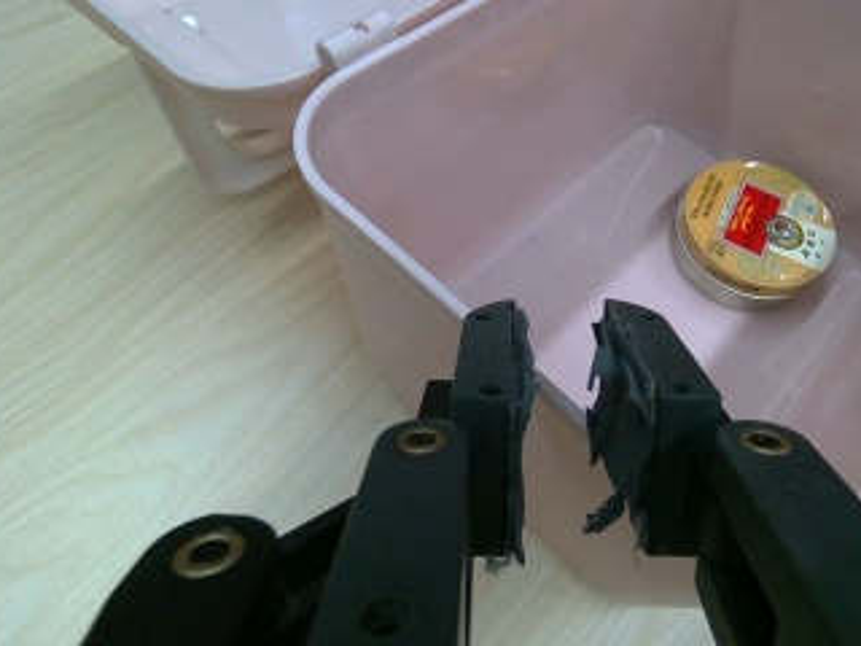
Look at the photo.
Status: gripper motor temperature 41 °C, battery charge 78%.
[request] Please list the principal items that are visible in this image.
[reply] Black gripper, pink container with lid, round tin, wooden surface
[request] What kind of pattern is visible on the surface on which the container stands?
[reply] The surface has a pale wood-grain pattern.
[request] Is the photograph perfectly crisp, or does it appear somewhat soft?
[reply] Somewhat soft
[request] From the camera, how far is the round gold tin seen at [754, 227] in millimeters? No need to be exact. Leave out the unit.
[reply] 259
[request] Can I get the width of the round gold tin seen at [754, 227] in millimeters? No need to be exact. Leave out the unit.
[reply] 67
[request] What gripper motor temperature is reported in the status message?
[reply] 41 °C
